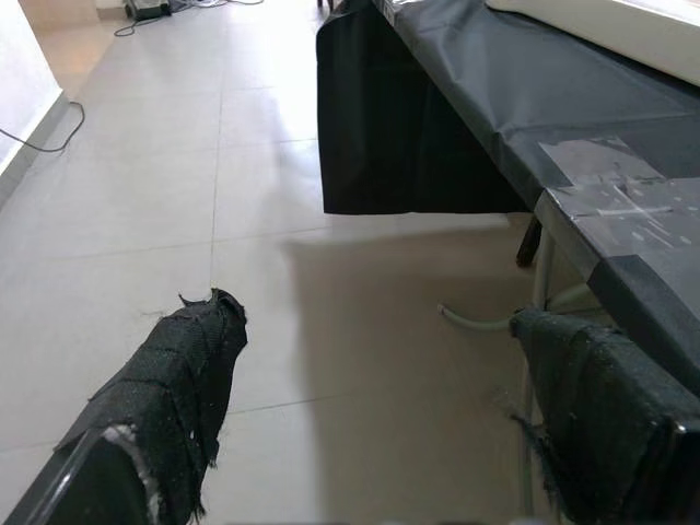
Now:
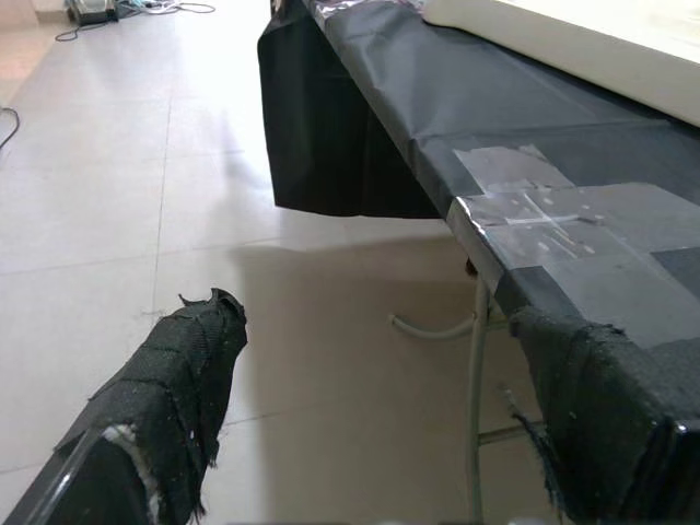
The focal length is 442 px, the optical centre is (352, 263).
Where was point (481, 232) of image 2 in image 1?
[574, 222]
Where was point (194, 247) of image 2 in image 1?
[247, 235]
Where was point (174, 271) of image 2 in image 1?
[229, 258]
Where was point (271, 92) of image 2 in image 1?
[329, 84]
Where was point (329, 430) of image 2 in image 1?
[378, 415]
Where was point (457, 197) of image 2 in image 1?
[547, 188]
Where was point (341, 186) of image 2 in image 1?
[393, 177]
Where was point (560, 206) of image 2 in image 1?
[651, 197]
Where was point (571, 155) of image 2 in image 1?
[658, 148]
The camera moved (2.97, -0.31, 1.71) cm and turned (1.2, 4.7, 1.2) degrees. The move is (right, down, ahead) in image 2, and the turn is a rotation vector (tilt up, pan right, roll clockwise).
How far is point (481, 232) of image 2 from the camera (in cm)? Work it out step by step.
Match in image 1: (574, 222)
Lens distortion: small
With the camera's turn undone = (574, 222) rotated by (-1.2, -4.7, -1.2) degrees = (529, 229)
Disparity in x = 529 - 481 = 48 px
Pixels from centre = 529 - 352 = 177 px
Depth = (focal length · move right - pixels from centre · move ahead) / disparity = (442 · 2.97 - 177 · 1.71) / 48 = (1312.74 - 302.67) / 48 = 1010.07 / 48 = 21.0 cm
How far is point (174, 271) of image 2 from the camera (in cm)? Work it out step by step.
Match in image 1: (229, 258)
Lens distortion: small
With the camera's turn undone = (229, 258) rotated by (-1.2, -4.7, -1.2) degrees = (189, 270)
Disparity in x = 189 - 174 = 15 px
Pixels from centre = 189 - 352 = -163 px
Depth = (focal length · move right - pixels from centre · move ahead) / disparity = (442 · 2.97 - (-163) · 1.71) / 15 = (1312.74 - (-278.73)) / 15 = 1591.47 / 15 = 106.1 cm
